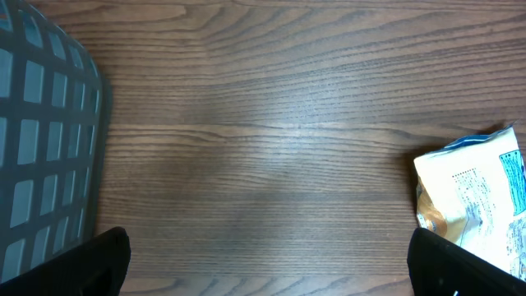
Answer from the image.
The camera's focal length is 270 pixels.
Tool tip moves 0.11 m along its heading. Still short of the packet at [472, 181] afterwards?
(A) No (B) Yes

B

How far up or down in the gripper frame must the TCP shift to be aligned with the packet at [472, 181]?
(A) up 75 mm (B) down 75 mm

B

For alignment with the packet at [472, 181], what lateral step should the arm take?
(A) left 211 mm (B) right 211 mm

B

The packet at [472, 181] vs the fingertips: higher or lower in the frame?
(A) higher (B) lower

A

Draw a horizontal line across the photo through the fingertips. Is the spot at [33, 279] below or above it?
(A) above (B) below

B

